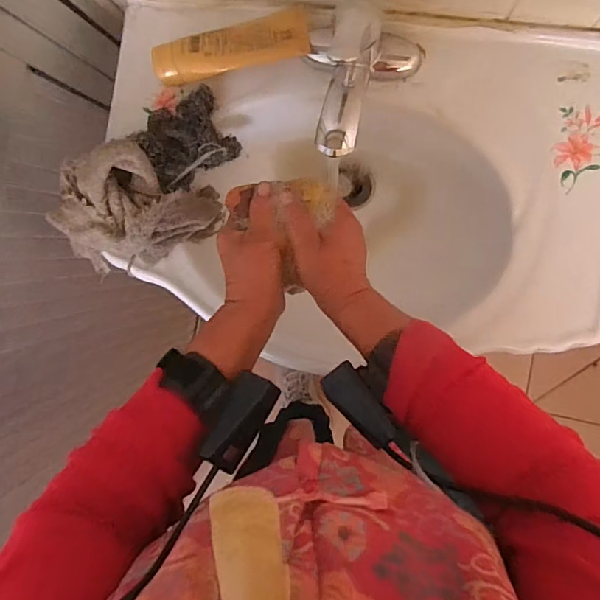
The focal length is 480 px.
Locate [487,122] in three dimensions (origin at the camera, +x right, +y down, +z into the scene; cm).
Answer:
(20.8, -19.9, 50.7)

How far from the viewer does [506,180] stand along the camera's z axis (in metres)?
0.515

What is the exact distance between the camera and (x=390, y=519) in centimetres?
29.0

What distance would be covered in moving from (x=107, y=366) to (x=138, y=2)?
557 millimetres

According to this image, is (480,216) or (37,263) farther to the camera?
(37,263)

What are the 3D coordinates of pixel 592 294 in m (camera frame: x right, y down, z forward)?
(0.307, -0.010, 0.504)

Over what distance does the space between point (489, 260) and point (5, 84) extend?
559mm

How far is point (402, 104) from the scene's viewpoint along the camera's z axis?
52.1 cm

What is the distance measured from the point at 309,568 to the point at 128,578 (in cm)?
11.7

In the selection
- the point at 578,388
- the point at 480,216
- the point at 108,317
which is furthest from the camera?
the point at 578,388

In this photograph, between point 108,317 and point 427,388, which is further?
point 108,317

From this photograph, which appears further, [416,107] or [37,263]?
[37,263]

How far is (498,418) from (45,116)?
0.573 m

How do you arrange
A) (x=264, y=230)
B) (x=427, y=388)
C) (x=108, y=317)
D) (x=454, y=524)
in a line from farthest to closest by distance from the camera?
(x=108, y=317)
(x=264, y=230)
(x=427, y=388)
(x=454, y=524)

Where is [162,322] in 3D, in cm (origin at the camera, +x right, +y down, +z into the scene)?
(-26.2, 3.4, 92.7)

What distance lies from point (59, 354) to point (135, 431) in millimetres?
412

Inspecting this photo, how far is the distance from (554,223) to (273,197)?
309 mm

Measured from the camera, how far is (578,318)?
51.0 cm

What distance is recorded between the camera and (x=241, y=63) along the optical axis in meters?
0.508

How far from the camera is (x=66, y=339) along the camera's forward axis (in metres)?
0.711

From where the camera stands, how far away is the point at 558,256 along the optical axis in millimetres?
508

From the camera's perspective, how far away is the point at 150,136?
0.546m

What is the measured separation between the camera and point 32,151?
54.9 centimetres
